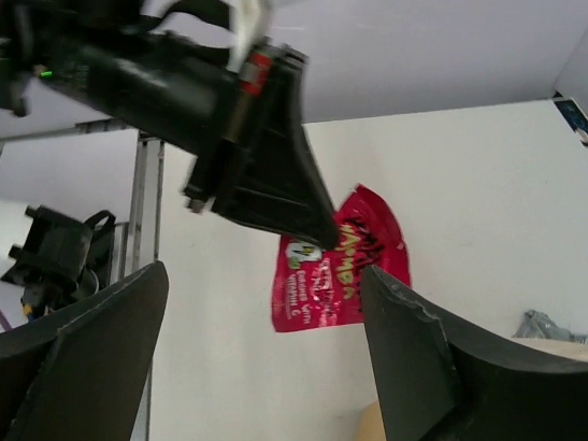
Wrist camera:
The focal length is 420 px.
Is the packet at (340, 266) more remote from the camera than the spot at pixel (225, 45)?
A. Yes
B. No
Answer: B
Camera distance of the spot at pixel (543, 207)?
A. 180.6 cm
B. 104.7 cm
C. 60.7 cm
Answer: C
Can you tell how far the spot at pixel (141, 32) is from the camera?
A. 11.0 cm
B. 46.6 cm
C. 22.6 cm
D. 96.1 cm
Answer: C
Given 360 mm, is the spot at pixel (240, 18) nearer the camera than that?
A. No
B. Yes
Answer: B
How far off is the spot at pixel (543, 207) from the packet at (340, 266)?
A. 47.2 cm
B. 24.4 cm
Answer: A
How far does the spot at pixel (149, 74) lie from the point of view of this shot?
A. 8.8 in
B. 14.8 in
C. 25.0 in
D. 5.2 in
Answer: A
